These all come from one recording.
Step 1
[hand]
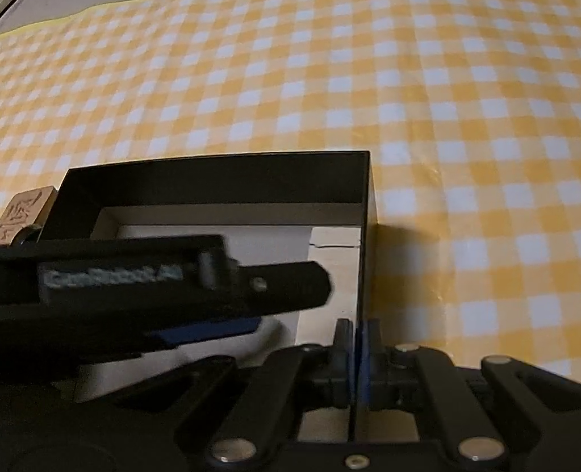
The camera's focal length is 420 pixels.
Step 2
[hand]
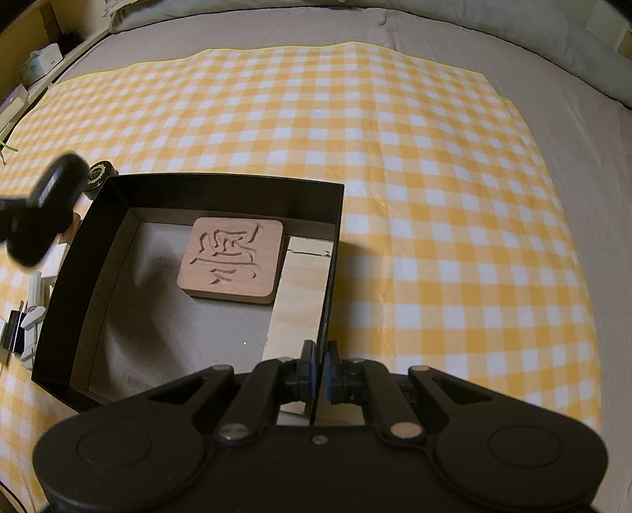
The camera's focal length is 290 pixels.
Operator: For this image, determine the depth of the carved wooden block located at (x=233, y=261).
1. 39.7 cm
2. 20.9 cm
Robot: 2
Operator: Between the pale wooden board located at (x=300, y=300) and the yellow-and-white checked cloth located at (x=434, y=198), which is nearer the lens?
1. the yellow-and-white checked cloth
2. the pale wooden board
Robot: 2
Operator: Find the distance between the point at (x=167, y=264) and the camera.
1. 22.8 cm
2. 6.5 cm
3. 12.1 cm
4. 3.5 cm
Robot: 1
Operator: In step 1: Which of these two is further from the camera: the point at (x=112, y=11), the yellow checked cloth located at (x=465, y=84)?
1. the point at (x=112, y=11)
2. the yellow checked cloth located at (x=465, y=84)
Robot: 1
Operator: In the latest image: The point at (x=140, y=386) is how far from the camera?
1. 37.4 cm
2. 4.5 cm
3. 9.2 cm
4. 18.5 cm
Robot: 4
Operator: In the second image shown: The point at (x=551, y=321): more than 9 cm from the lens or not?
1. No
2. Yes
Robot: 2
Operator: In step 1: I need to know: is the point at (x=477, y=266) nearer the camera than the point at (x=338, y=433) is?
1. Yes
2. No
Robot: 2
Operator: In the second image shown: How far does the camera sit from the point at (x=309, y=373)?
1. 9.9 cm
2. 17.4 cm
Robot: 1
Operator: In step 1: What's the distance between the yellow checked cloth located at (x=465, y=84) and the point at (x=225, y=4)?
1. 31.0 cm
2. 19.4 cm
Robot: 1
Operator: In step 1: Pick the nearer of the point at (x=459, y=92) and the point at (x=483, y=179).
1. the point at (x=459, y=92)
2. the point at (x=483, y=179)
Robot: 2
